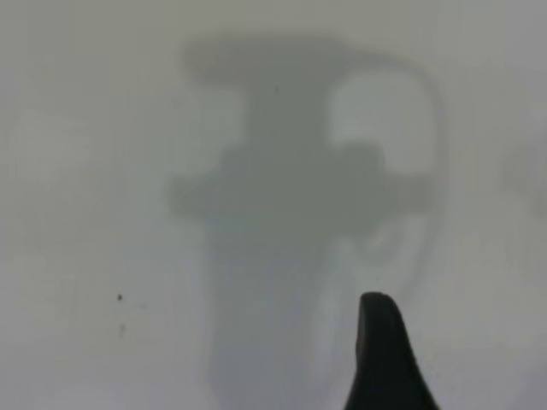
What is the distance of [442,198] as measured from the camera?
0.327m

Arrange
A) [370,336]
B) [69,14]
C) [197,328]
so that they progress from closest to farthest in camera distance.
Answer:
[370,336], [69,14], [197,328]

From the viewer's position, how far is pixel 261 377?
352 mm

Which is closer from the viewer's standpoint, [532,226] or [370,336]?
[370,336]

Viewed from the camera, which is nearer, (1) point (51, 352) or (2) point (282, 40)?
(2) point (282, 40)

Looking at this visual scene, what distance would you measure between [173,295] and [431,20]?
0.758ft

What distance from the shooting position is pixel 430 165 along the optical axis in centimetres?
32.3

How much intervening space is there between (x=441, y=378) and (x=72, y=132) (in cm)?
28.4

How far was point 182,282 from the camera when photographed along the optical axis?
1.117 feet

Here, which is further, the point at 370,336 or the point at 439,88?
the point at 439,88

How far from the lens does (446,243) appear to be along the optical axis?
1.090 ft

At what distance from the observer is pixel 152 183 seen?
32.8cm

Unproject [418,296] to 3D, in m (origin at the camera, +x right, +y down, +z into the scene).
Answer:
(0.090, 0.055, 0.339)

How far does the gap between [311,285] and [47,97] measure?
0.656 ft

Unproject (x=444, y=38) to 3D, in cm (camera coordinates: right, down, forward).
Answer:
(9.7, -10.1, 30.8)

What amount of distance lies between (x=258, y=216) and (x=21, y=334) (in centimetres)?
17.6

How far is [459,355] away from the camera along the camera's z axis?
346mm

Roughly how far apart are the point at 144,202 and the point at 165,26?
0.351ft

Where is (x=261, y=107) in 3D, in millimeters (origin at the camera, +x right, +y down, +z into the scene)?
(-11, -63, 318)

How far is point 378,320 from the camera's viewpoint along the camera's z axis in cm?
10.9

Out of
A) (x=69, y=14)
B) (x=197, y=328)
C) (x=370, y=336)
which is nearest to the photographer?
(x=370, y=336)

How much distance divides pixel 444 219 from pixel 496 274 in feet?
0.161

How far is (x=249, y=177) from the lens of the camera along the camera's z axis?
32.6 centimetres
